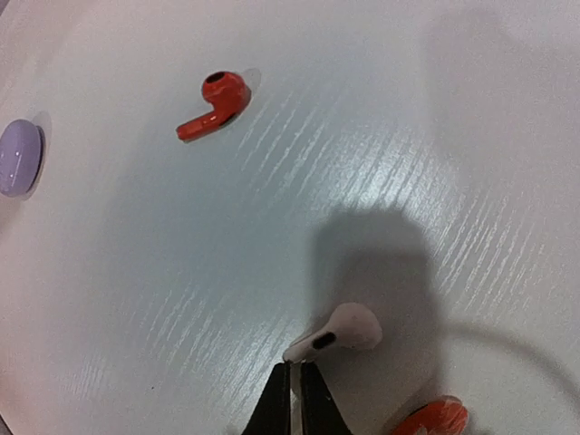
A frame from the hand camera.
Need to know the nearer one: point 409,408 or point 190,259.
point 409,408
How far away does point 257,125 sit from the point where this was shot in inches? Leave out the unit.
4.1
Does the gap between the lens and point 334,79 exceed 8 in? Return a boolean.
False
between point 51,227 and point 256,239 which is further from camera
point 51,227
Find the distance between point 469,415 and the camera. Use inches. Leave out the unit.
3.1
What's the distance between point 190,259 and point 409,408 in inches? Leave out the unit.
3.7
